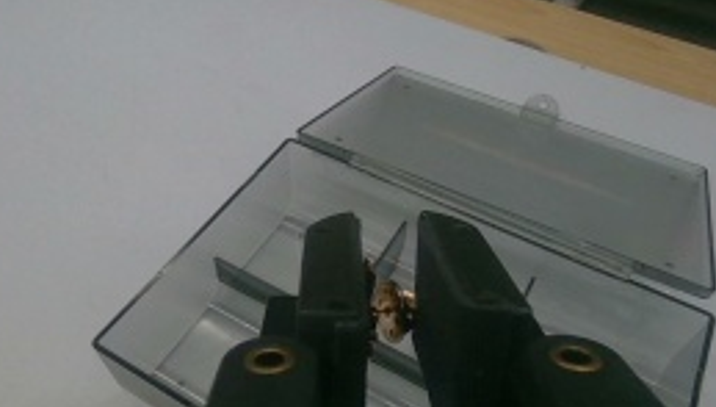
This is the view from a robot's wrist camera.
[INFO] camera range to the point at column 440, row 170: 31.6 cm
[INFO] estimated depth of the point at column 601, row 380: 6.6 cm
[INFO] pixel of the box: column 194, row 308
